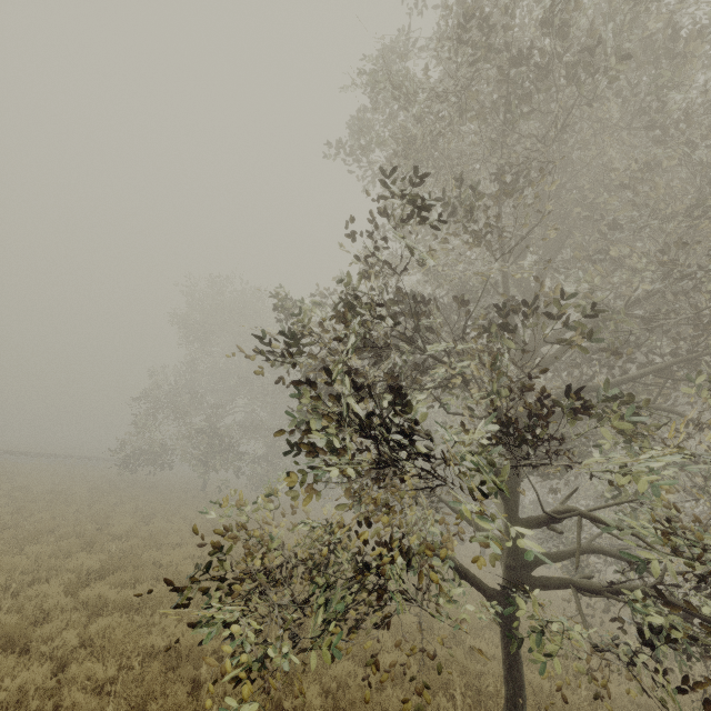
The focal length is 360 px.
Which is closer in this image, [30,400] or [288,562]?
[288,562]

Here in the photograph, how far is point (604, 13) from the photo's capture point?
5703 millimetres

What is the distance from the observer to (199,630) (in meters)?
3.18

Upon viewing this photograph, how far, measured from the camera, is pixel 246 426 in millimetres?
25812

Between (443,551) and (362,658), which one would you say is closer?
(443,551)

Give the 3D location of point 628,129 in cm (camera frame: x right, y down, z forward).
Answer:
(500, -415, 652)

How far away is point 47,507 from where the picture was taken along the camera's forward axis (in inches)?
588

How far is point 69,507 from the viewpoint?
583 inches

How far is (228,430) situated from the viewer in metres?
24.1

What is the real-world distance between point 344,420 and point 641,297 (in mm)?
5737

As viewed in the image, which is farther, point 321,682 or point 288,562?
point 321,682

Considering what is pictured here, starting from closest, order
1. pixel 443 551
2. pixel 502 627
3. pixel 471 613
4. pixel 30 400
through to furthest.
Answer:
pixel 443 551 → pixel 502 627 → pixel 471 613 → pixel 30 400

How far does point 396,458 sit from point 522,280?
7161mm

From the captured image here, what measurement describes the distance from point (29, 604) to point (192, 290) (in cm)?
2489

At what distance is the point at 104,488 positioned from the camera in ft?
70.1

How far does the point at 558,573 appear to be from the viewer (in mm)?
18969

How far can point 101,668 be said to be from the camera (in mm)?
5113

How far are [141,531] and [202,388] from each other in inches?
786

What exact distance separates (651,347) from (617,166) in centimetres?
347

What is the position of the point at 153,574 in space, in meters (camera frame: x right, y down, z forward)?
(-5.41, 5.88, 9.53)

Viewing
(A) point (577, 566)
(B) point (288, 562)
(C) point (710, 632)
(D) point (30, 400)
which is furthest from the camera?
(D) point (30, 400)

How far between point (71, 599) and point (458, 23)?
12678 millimetres

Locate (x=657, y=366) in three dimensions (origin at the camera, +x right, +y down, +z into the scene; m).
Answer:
(5.49, 0.19, 6.48)
